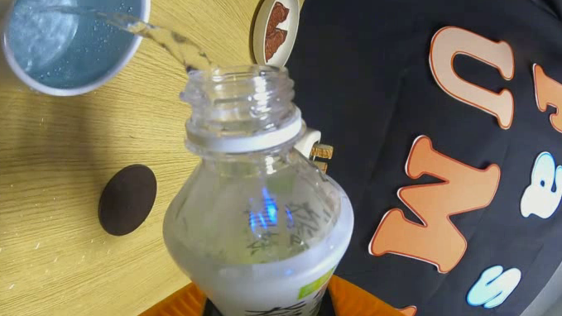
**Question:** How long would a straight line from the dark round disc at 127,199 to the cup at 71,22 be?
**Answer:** Approx. 250 millimetres.

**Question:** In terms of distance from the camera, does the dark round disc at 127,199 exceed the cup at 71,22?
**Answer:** Yes.

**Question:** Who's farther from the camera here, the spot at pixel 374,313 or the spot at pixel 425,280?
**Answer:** The spot at pixel 425,280.

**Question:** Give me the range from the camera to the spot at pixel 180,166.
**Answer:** Approx. 420 millimetres.

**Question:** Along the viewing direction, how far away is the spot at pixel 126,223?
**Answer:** Approx. 308 millimetres.

